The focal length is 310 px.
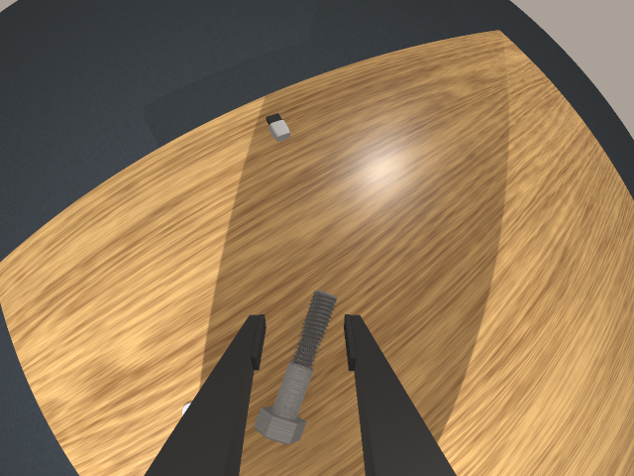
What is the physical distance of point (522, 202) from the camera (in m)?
0.33

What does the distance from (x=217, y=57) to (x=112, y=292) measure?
1716 mm

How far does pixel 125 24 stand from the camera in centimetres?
153.6

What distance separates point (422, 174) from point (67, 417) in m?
0.42

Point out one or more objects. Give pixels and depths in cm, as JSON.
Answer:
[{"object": "bolt", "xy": [297, 376], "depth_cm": 20.8}, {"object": "plug", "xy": [277, 127], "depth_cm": 28.7}]

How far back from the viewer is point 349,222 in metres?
0.28

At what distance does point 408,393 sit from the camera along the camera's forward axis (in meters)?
0.24

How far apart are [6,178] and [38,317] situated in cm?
174.5

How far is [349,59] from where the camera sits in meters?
1.65

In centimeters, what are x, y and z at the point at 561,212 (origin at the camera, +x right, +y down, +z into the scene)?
(33.5, -3.5, 33.7)

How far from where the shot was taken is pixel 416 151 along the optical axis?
1.047ft

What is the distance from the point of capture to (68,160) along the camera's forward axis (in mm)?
1185

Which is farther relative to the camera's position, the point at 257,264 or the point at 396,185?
the point at 396,185

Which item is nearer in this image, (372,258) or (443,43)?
(372,258)

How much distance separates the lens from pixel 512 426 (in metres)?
0.24

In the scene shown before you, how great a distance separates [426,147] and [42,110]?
2095 mm

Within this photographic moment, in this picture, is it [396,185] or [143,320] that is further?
[396,185]

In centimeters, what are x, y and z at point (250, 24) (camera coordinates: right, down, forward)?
(-42.7, -136.3, 164.3)
